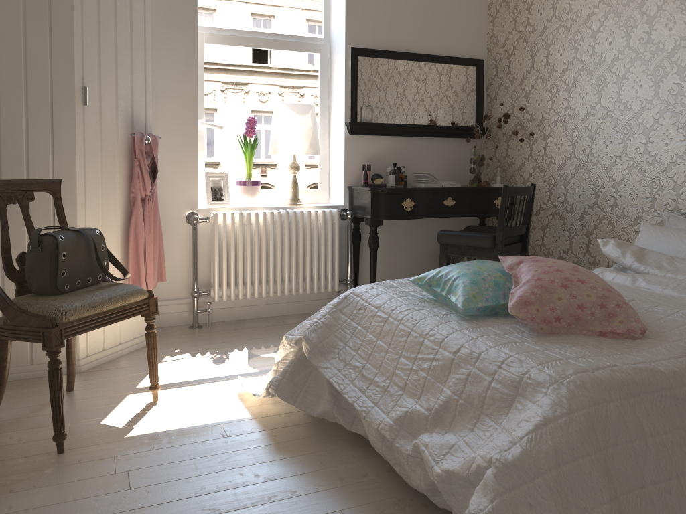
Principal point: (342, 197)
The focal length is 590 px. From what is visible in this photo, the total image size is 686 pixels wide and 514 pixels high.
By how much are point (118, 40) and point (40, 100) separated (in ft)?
1.66

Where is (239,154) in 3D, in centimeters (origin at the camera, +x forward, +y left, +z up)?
(388, 68, 28)

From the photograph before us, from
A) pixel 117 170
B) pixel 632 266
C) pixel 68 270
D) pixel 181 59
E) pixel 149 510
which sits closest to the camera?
pixel 149 510

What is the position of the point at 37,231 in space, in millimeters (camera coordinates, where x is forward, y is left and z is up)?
(2089, 1081, -122)

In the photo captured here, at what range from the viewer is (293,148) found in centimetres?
369

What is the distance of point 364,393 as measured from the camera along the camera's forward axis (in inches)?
71.4

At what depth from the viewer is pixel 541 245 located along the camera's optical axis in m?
3.81

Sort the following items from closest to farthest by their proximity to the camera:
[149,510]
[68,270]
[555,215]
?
[149,510]
[68,270]
[555,215]

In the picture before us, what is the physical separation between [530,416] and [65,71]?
239 centimetres

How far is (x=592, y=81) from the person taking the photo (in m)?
3.41

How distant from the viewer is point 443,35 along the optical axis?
416 centimetres

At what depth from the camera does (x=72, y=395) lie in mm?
2439

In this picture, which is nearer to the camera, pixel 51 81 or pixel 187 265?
pixel 51 81

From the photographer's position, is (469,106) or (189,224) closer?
(189,224)

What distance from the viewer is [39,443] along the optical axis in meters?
2.01

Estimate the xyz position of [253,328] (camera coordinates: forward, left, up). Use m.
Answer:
(3.47, 0.52, -0.77)

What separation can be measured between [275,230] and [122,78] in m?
1.26

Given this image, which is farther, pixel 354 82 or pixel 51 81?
pixel 354 82

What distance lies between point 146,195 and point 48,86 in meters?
0.70

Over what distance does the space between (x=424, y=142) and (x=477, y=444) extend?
2981mm

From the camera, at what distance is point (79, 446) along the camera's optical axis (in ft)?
6.53

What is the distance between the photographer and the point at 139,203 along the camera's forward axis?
297 centimetres

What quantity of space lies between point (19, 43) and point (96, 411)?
62.4 inches
